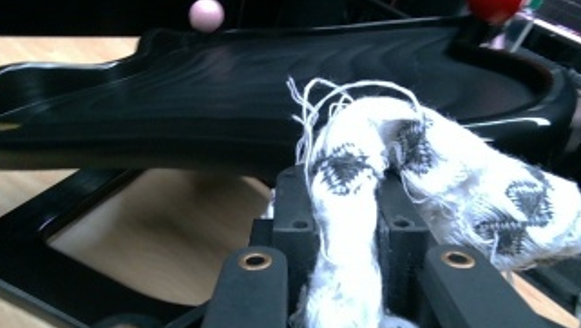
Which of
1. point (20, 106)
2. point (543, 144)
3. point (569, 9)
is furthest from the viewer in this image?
point (569, 9)

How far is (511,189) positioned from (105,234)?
286 millimetres

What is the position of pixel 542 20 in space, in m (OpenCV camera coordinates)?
(0.876, -0.498, 1.340)

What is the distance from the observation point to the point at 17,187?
0.31 m

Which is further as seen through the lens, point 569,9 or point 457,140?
point 569,9

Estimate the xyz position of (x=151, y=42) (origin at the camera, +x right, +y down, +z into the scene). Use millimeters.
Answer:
(-122, -106, 347)

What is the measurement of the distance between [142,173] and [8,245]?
0.411ft

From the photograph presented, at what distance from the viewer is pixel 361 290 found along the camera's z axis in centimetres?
7.2

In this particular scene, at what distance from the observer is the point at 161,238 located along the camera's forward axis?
0.31 metres

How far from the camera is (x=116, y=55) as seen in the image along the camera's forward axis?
0.53 metres

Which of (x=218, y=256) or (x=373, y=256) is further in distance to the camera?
(x=218, y=256)

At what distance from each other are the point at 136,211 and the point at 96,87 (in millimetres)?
104

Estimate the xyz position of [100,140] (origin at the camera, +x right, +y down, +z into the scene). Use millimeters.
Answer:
(-82, -10, 172)

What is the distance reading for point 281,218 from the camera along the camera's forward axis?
8.2cm

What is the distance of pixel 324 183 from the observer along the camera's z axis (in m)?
0.09

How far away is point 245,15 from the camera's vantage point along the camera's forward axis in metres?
1.53

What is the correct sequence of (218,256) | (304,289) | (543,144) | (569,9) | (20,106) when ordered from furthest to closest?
(569,9) → (218,256) → (20,106) → (543,144) → (304,289)

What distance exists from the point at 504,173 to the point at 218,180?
0.32 meters

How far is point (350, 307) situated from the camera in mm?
69

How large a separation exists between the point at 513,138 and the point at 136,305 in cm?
23.9

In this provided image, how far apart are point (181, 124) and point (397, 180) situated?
10.4 centimetres

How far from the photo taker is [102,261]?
279 millimetres

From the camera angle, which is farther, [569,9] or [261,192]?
[569,9]
